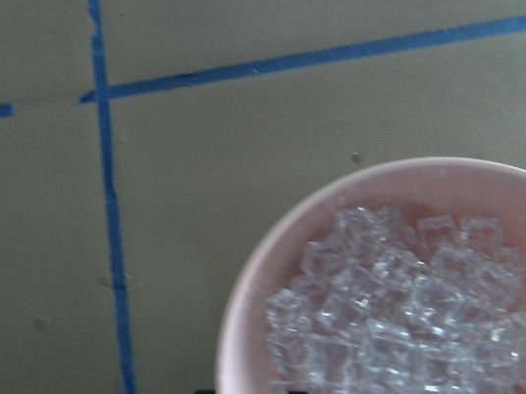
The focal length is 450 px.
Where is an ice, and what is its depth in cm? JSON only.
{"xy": [481, 234], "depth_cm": 24.2}
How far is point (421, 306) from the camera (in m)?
0.24
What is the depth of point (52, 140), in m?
0.34
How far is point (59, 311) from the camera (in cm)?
32.2
